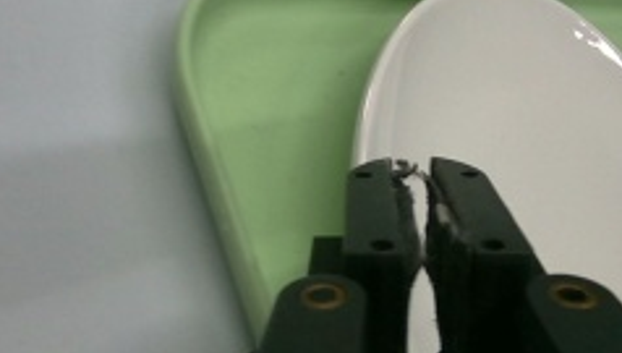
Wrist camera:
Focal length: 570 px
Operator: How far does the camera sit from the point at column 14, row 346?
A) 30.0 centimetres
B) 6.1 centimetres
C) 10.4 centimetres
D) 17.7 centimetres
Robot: C
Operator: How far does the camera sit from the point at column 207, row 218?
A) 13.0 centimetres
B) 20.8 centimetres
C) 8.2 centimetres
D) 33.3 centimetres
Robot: A
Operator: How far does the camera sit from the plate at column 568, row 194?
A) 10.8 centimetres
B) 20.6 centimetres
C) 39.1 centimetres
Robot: B
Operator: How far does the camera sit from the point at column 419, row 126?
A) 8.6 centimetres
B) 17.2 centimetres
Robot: B
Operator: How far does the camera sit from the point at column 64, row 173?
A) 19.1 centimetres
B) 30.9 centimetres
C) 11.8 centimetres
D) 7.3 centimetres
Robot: C
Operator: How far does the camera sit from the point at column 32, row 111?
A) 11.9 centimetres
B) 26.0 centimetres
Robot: A
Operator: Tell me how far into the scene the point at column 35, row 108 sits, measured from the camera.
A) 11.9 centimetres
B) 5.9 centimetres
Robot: A
